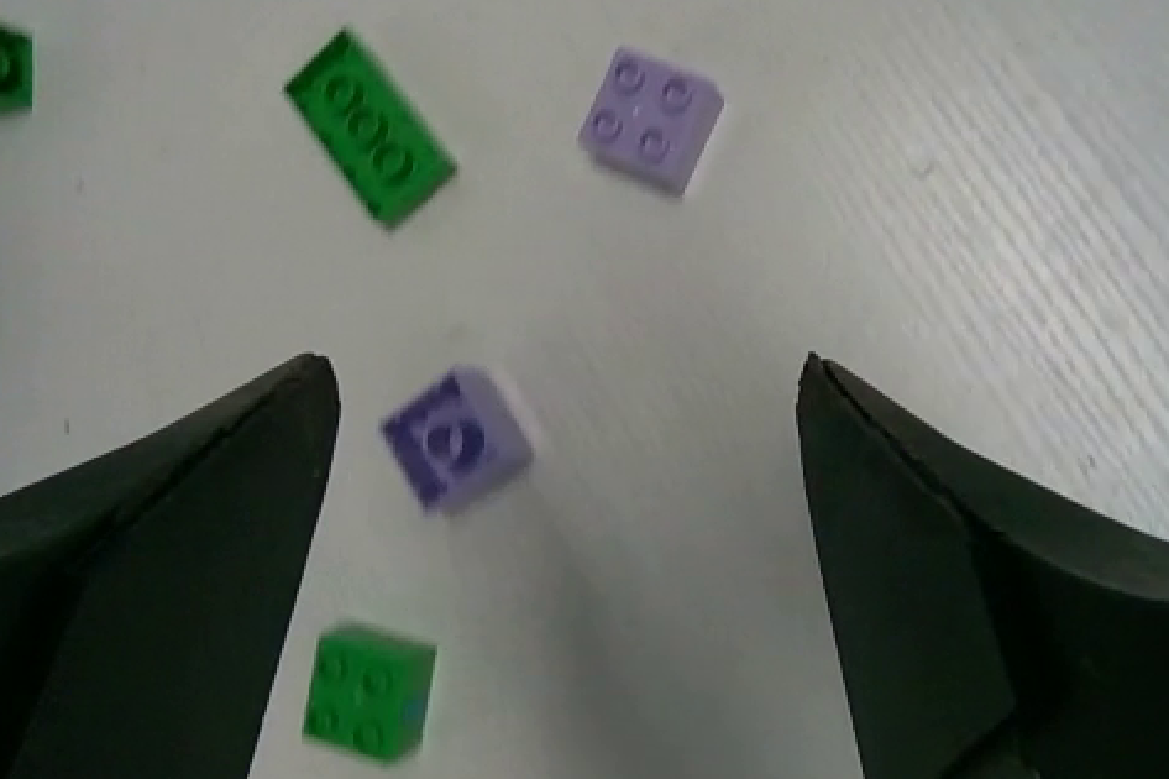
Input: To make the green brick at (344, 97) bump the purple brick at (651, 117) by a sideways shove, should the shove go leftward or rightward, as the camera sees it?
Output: rightward
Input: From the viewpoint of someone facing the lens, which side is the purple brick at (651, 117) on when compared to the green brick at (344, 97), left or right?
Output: left
